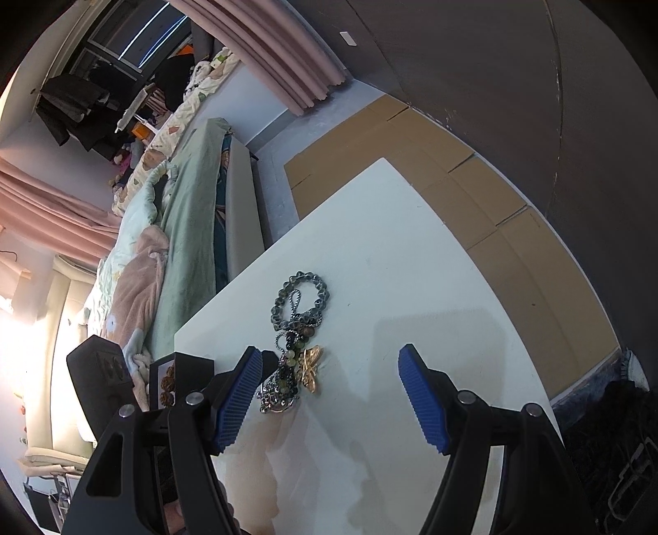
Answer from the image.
[request] Depth of point column 298, row 389 from the viewer? I need it in m.
[reply] Its depth is about 0.220 m.
[request] Depth of point column 198, row 382 from the viewer? I need it in m.
[reply] Its depth is about 0.271 m.
[request] Depth of point column 515, row 266 from the viewer? I need it in m.
[reply] Its depth is about 0.507 m.
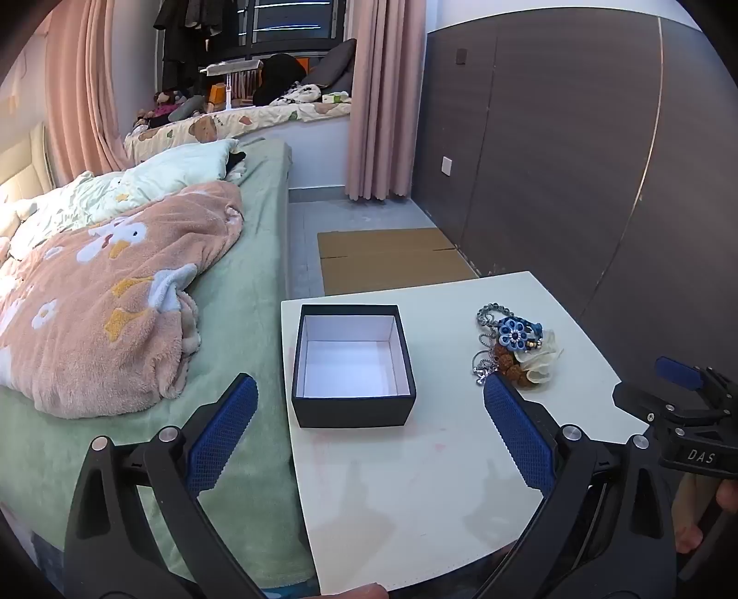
[request] Depth of point column 391, row 70 from the viewer? I need it in m.
[reply] Its depth is about 1.203 m.
[request] Depth of point column 579, row 258 from the viewer? I need it in m.
[reply] Its depth is about 0.685 m.
[request] Depth of point column 497, row 68 from the viewer? I need it in m.
[reply] Its depth is about 0.796 m.
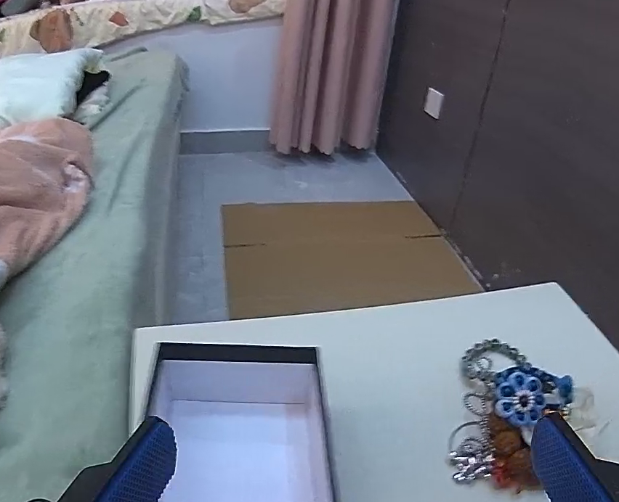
[request] Depth of point column 90, row 296 from the viewer? I need it in m.
[reply] Its depth is about 0.398 m.
[request] Depth of point column 530, row 278 from the viewer? I need it in m.
[reply] Its depth is about 0.997 m.
[request] Depth of point column 144, row 142 from the viewer? I need it in m.
[reply] Its depth is about 0.743 m.
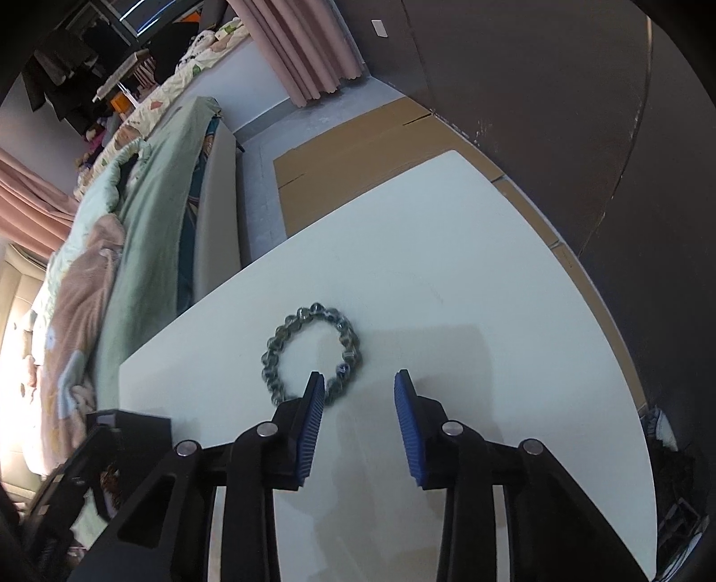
[request] Depth of point column 304, row 342 from the viewer? I need it in m.
[reply] Its depth is about 0.170 m.
[request] Depth of point column 478, row 143 from the viewer? I need it in m.
[reply] Its depth is about 0.706 m.
[request] Depth of point column 513, row 473 from the viewer? I need it in m.
[reply] Its depth is about 0.062 m.
